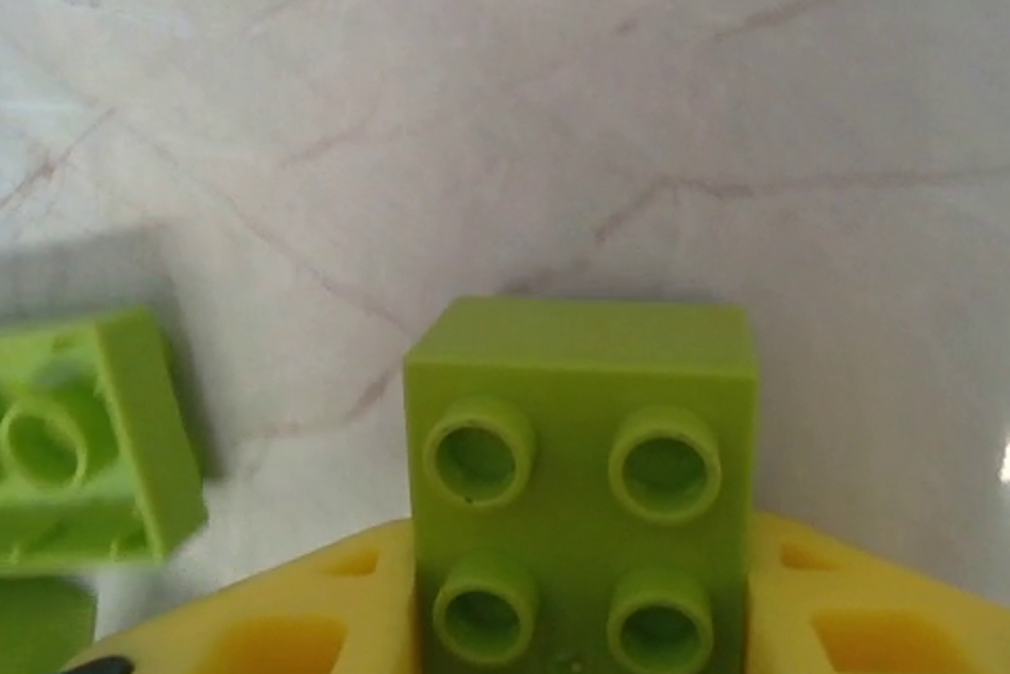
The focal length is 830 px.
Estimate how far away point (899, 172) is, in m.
0.086
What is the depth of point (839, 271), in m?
0.090
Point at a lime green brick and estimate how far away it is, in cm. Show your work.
Pixel: (582, 429)
Opposite edges: (415, 527), (746, 527)
Size in the image = 746 − 415 = 331 px
Physical size ≈ 3.0 cm
Distance = focal length × physical size ÷ size in the image = 830 × 3.0 ÷ 331 = 7.5 cm
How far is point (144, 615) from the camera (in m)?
0.124
